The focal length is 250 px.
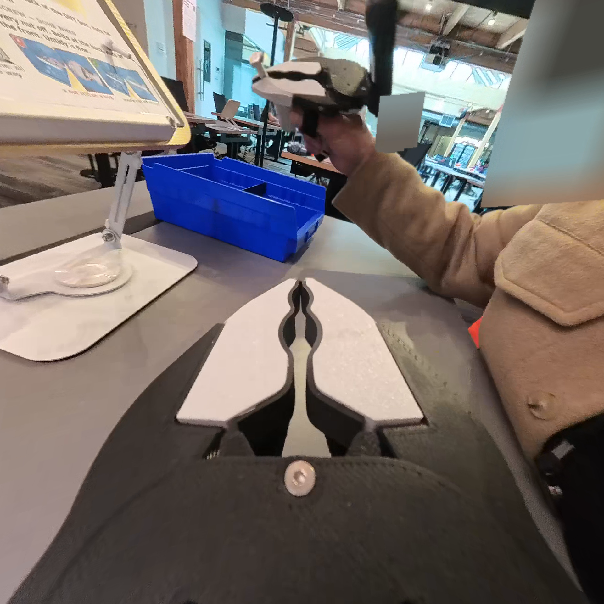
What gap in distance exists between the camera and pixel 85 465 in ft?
0.551

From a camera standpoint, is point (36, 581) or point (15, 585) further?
point (15, 585)

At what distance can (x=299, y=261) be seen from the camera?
470mm

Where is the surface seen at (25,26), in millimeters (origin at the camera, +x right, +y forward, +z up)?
(-220, 201, 218)

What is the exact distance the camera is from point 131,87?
275 mm

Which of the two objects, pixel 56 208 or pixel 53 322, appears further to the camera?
pixel 56 208

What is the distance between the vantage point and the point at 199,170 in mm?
554

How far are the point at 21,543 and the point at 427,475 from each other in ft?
0.712

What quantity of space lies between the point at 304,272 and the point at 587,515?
38.3 cm

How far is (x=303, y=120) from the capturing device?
34.0cm

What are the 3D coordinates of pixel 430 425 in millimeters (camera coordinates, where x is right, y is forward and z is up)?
(31, 62, -30)

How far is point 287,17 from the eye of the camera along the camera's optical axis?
115.79 inches

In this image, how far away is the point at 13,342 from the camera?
0.221 meters

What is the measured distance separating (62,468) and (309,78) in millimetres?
462

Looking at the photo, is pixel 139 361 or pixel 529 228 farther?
pixel 529 228

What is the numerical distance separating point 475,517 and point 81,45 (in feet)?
1.365

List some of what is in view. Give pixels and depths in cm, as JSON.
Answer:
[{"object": "blue bin", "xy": [228, 209], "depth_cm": 41.7}, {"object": "grey table", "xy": [81, 408], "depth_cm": 19.4}, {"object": "tilted instruction board", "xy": [81, 72], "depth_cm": 23.0}, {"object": "bolt", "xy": [261, 64], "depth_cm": 30.0}, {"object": "white stand", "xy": [98, 294], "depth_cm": 28.8}]

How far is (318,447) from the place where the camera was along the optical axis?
0.688 feet
